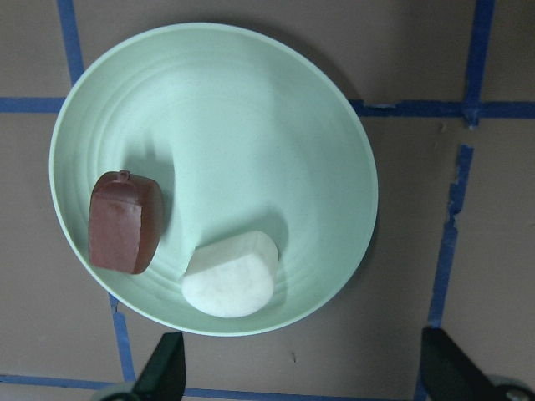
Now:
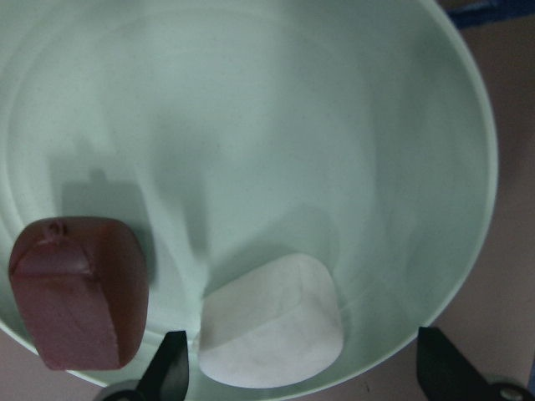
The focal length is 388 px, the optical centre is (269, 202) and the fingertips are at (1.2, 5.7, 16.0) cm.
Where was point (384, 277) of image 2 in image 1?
[313, 264]
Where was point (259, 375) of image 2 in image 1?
[217, 300]
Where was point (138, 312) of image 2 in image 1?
[153, 241]
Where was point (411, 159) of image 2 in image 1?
[336, 186]
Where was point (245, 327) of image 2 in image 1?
[215, 264]
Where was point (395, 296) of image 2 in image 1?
[318, 277]
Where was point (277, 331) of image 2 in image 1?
[234, 268]
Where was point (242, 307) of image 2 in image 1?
[216, 255]
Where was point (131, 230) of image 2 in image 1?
[162, 193]
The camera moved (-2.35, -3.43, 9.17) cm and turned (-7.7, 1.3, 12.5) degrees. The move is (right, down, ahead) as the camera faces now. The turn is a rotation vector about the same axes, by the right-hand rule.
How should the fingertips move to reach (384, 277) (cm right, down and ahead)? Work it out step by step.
Match in image 1: (313, 264)
Lens distortion: small
With the camera's turn undone = (313, 264) rotated by (7.7, -1.3, -12.5) degrees = (310, 202)
Shift in y = 202 - 277 = -75 px
Pixels from centre = 202 - 202 = 0 px
Depth = (focal length · move down - pixels from centre · move ahead) / shift = (388 · (-3.43) - 0 · 9.17) / (-75) = (-1330.84 - 0) / (-75) = -1330.84 / (-75) = 17.7 cm
Right of the camera = (x - centre x) · depth / focal length = (384 - 269) · 17.7 / 388 = 5.2 cm
Down from the camera = (y - centre y) · depth / focal length = (277 - 202) · 17.7 / 388 = 3.4 cm
Offset = (right, down, depth) - fingertips = (5.2, 3.4, 17.7) - (1.2, 5.7, 16.0) = (4.0, -2.3, 1.7) cm
Between the fingers? no
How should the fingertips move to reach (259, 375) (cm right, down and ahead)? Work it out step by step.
Match in image 1: (217, 300)
Lens distortion: small
With the camera's turn undone = (217, 300) rotated by (7.7, -1.3, -12.5) degrees = (226, 256)
Shift in y = 256 - 375 = -119 px
Pixels from centre = 256 - 202 = 54 px
Depth = (focal length · move down - pixels from centre · move ahead) / shift = (388 · (-3.43) - 54 · 9.17) / (-119) = (-1330.84 - 495.18) / (-119) = -1826.02 / (-119) = 15.3 cm
Right of the camera = (x - centre x) · depth / focal length = (259 - 269) · 15.3 / 388 = -0.4 cm
Down from the camera = (y - centre y) · depth / focal length = (375 - 202) · 15.3 / 388 = 6.8 cm
Offset = (right, down, depth) - fingertips = (-0.4, 6.8, 15.3) - (1.2, 5.7, 16.0) = (-1.6, 1.1, -0.7) cm
Between the fingers? yes
